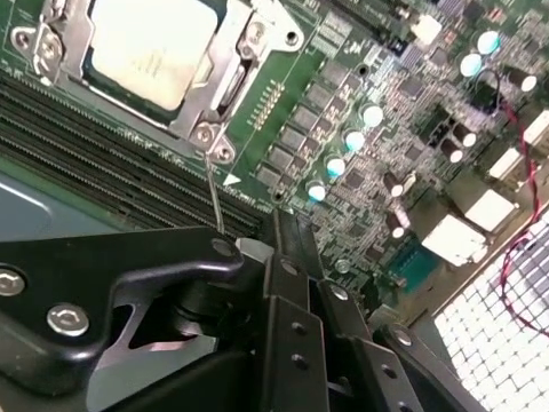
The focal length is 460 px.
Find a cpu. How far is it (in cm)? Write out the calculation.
Location: (150, 42)
Opposite edges: (93, 16), (197, 64)
Span in pixels = sqrt((197 - 93)^2 + (64 - 16)^2) = 115 px
Real span ≈ 4.3 cm
Distance from the camera = focal length * real span / span in pixels = 460 * 4.3 / 115 = 17.2 cm
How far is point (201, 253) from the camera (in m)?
0.107
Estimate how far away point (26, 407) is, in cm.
6.8
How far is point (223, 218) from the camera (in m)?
0.224
